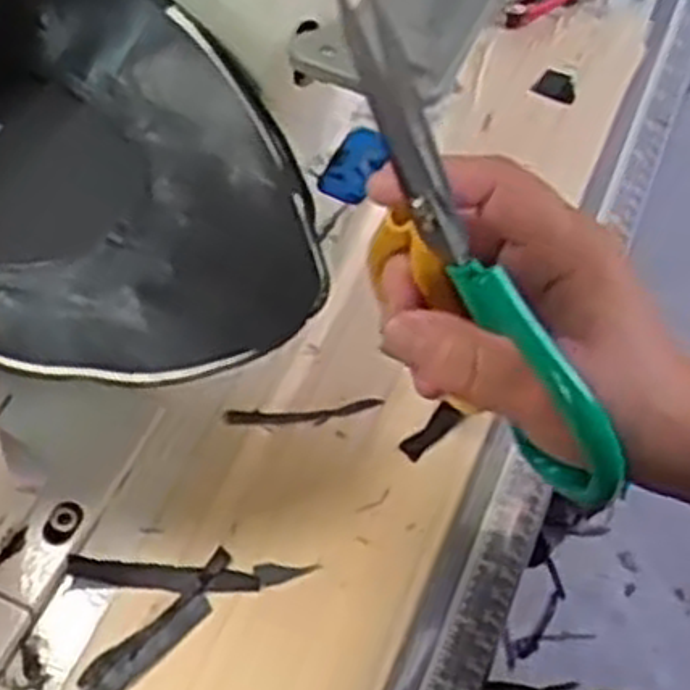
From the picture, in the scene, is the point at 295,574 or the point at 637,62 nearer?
the point at 295,574

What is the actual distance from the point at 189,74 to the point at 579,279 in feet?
0.630

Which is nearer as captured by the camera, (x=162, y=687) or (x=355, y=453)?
(x=162, y=687)

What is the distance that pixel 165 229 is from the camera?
437mm

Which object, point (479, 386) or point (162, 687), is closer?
point (479, 386)

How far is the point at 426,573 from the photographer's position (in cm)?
44.0

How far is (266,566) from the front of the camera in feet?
1.438

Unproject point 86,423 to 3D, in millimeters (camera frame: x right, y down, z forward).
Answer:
(-105, 32, 465)

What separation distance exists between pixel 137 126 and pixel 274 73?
0.087 meters

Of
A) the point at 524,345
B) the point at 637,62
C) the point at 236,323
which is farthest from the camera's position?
the point at 637,62

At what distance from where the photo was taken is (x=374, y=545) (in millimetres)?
446

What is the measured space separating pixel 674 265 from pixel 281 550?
1243 mm

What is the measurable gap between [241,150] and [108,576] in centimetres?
17.1

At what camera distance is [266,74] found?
1.689 ft

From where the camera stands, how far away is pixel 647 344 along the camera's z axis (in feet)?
1.175

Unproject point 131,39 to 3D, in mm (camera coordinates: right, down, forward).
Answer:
(-86, -123, 453)

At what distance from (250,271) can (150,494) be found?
0.099 m

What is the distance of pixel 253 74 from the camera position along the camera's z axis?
51.4 cm

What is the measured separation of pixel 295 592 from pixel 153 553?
0.186ft

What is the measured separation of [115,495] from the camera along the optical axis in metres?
0.451

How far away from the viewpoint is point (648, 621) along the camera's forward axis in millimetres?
1159

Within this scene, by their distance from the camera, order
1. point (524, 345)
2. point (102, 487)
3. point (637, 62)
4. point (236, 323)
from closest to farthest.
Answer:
point (524, 345) < point (236, 323) < point (102, 487) < point (637, 62)

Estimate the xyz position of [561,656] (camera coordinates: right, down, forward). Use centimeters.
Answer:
(21.8, 31.3, 118.3)
